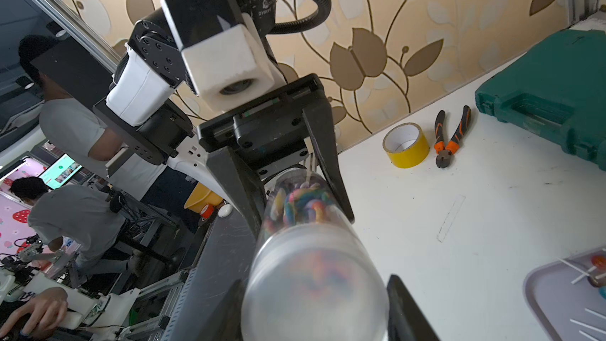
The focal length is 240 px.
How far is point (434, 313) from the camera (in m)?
0.336
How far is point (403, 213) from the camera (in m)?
0.466
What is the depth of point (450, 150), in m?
0.475
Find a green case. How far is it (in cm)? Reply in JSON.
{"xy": [568, 93], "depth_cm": 35.9}
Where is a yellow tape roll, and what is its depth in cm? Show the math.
Location: (404, 133)
Edges: (396, 126), (414, 165)
Apparent size = sqrt((414 - 396)**2 + (165 - 126)**2) = 43 px
Physical size ~ 9.9 cm
Depth = focal length * physical size / apparent size = 240 * 9.9 / 43 = 55.3 cm
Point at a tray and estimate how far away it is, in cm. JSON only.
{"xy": [559, 300], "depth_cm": 27.1}
